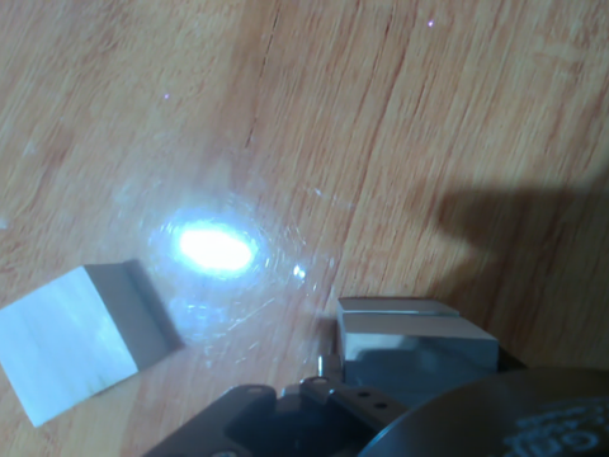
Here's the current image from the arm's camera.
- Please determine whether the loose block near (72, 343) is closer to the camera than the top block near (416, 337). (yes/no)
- No
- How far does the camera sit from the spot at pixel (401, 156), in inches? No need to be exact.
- 11 inches
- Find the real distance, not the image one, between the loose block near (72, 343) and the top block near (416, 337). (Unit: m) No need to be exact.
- 0.14 meters
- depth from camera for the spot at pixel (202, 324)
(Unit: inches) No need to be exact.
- 11 inches
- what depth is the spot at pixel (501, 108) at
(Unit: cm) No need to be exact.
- 29 centimeters
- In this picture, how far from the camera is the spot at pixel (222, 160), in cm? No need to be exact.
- 29 centimeters
